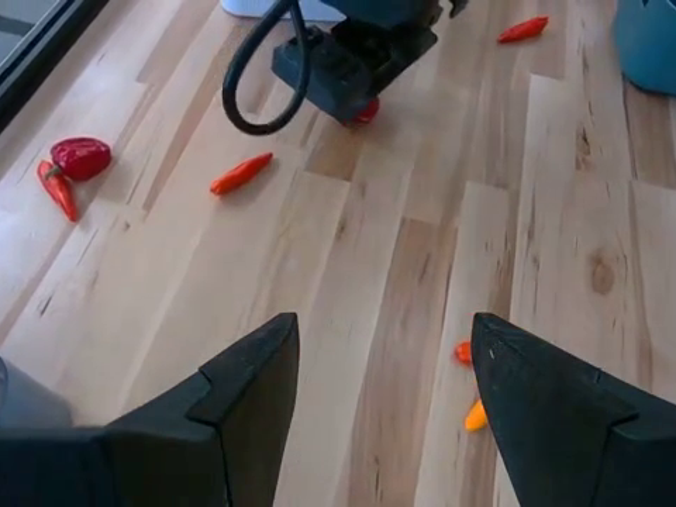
Is the red pepper at column 57, row 185 further left than the gripper is? True or false?
true
The red pepper at column 57, row 185 — how far ahead of the fingertips along the approach axis? [mm] Number only.
223
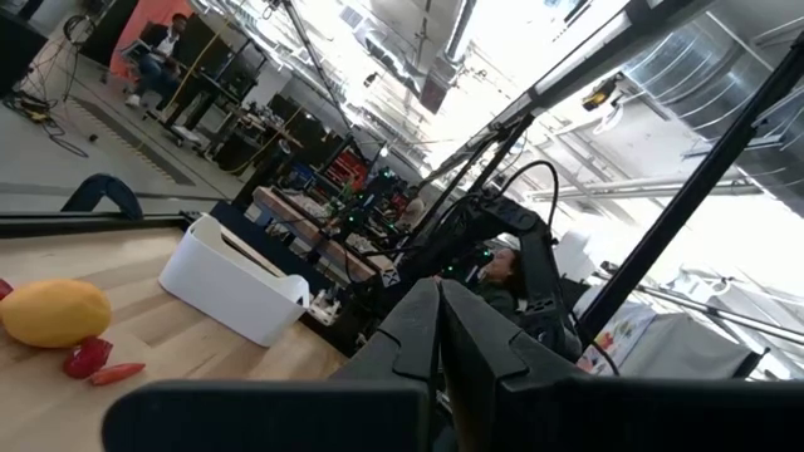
Is the yellow fruit at column 57, row 309 further left than the gripper is? True or false?
true
The yellow fruit at column 57, row 309 — how far ahead of the fingertips along the approach axis? [mm] Number only.
180
